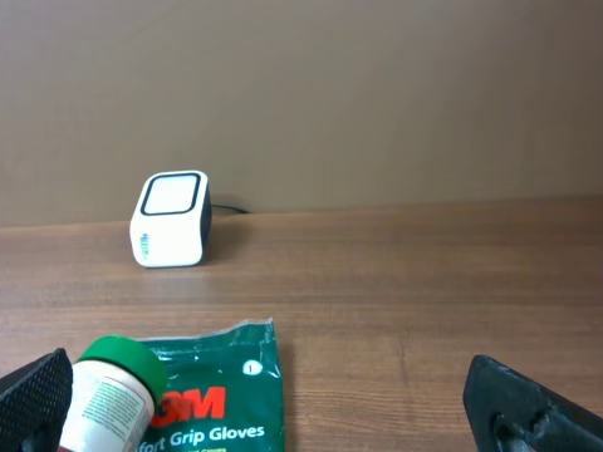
Query: The green ribbed plastic lid lands on which side, left or right, if the image is flipped side-to-side?
Result: right
Query: Is the packet seen at (220, 409)'s pixel column index in the image higher than the green ribbed plastic lid's?
Result: yes
